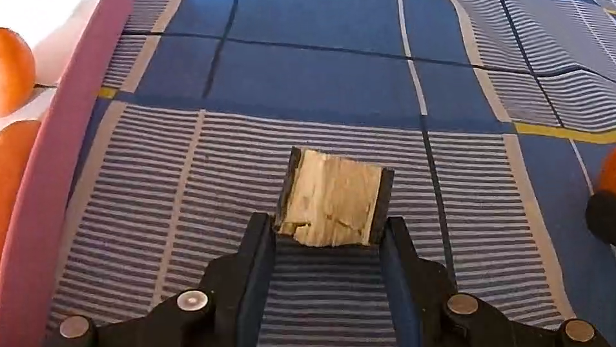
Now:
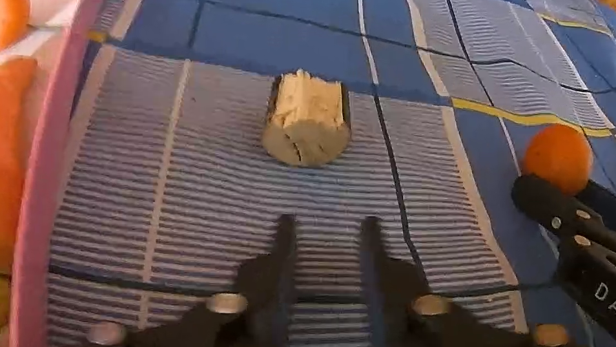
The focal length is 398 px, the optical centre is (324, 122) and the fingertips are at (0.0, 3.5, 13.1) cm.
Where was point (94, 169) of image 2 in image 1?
[95, 242]
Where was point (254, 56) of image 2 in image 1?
[278, 99]
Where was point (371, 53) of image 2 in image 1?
[418, 78]
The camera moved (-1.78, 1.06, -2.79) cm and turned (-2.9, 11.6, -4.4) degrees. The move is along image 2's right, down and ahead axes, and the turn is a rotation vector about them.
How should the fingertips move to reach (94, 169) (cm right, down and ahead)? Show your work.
In image 1: (95, 242)
Lens distortion: too large to triangulate
Estimated depth ≈ 12.4 cm
Right of the camera ≈ -8.2 cm
Down from the camera ≈ 1.7 cm
From the fingertips = (right, down, depth) - fingertips = (-8.2, 1.7, 12.4) - (0.0, 3.5, 13.1) = (-8.2, -1.8, -0.7) cm
Is that point where the fingertips would close? no
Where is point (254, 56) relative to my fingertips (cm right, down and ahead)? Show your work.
In image 1: (278, 99)
Lens distortion: small
With the camera's turn undone = (278, 99) rotated by (2.9, -11.6, 4.4) degrees = (196, 70)
Parallax in x = 196 - 254 = -58 px
Pixels from centre = 196 - 324 = -128 px
Depth = (focal length · move right - pixels from centre · move ahead) / parallax = (398 · (-1.78) - (-128) · (-2.79)) / (-58) = (-708.44 - 357.12) / (-58) = -1065.56 / (-58) = 18.4 cm
Right of the camera = (x - centre x) · depth / focal length = (254 - 324) · 18.4 / 398 = -3.2 cm
Down from the camera = (y - centre y) · depth / focal length = (56 - 122) · 18.4 / 398 = -3.1 cm
From the fingertips = (right, down, depth) - fingertips = (-3.2, -3.1, 18.4) - (0.0, 3.5, 13.1) = (-3.2, -6.6, 5.3) cm
Is that point where the fingertips would close? no
